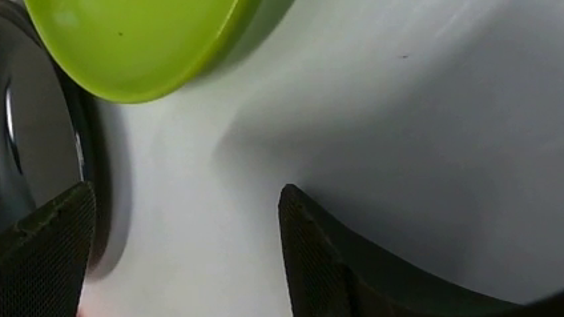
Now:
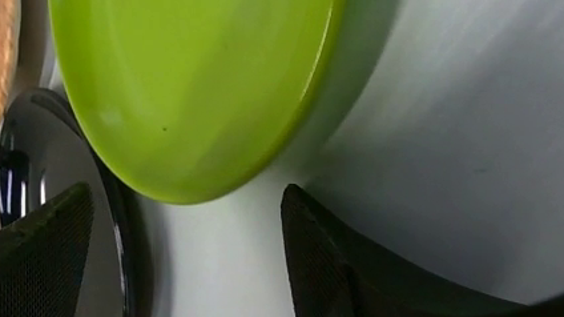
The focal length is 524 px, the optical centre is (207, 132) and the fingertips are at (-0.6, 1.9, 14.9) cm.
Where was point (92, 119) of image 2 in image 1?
[47, 21]
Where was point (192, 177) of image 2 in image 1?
[145, 78]
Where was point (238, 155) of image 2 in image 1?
[186, 57]
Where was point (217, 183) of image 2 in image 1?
[168, 81]
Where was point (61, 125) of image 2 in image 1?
[22, 36]
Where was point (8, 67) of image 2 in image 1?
out of view
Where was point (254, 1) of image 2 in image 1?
out of view
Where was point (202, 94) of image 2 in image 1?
out of view
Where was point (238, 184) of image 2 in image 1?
[187, 81]
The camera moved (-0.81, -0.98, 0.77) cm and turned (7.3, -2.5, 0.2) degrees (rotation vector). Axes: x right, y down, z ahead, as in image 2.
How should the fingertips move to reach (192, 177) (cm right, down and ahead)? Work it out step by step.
In image 1: (145, 78)
Lens distortion: small
Without the rotation = (145, 78) rotated by (-7.3, 2.5, -0.2) degrees = (168, 145)
Parallax in y = 145 - 177 = -32 px
Pixels from centre = 145 - 132 = 13 px
Depth = (focal length * move down - pixels from centre * move ahead) / parallax = (524 * (-0.98) - 13 * 0.77) / (-32) = (-513.52 - 10.01) / (-32) = -523.53 / (-32) = 16.4 cm
Right of the camera = (x - centre x) * depth / focal length = (192 - 207) * 16.4 / 524 = -0.5 cm
Down from the camera = (y - centre y) * depth / focal length = (177 - 132) * 16.4 / 524 = 1.4 cm
From the fingertips = (right, down, depth) - fingertips = (-0.5, 1.4, 16.4) - (-0.6, 1.9, 14.9) = (0.1, -0.5, 1.5) cm
Would closing now pinch that exact spot? maybe
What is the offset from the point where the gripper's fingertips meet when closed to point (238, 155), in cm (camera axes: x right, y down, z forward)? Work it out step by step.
In image 1: (186, 57)
Lens distortion: small
Without the rotation = (186, 57) rotated by (-7.3, 2.5, -0.2) degrees = (209, 124)
Parallax in y = 124 - 155 = -31 px
Pixels from centre = 124 - 132 = -8 px
Depth = (focal length * move down - pixels from centre * move ahead) / parallax = (524 * (-0.98) - (-8) * 0.77) / (-31) = (-513.52 - (-6.16)) / (-31) = -507.36 / (-31) = 16.4 cm
Right of the camera = (x - centre x) * depth / focal length = (238 - 207) * 16.4 / 524 = 1.0 cm
Down from the camera = (y - centre y) * depth / focal length = (155 - 132) * 16.4 / 524 = 0.7 cm
From the fingertips = (right, down, depth) - fingertips = (1.0, 0.7, 16.4) - (-0.6, 1.9, 14.9) = (1.6, -1.2, 1.5) cm
Would closing now pinch that exact spot? no
